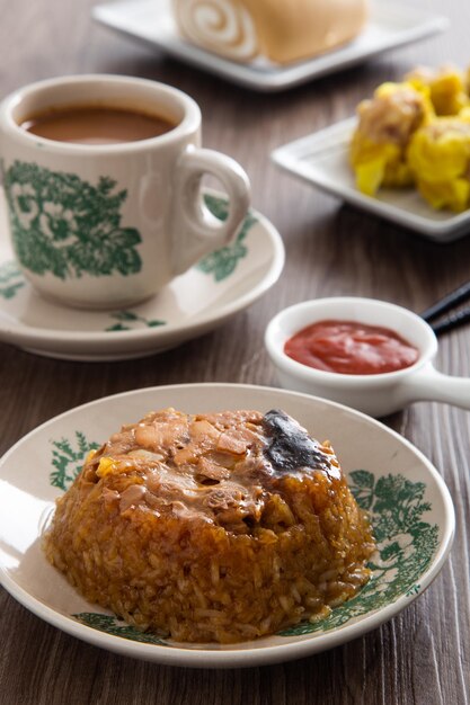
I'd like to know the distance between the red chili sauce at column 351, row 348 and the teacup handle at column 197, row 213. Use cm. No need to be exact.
8 cm.
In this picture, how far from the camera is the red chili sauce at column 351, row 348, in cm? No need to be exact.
57 cm.
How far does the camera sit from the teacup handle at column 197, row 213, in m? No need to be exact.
0.61 m.
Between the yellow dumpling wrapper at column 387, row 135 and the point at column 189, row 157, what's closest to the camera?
The point at column 189, row 157.
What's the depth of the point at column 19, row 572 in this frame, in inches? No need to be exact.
18 in.
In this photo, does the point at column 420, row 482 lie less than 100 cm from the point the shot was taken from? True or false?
True.
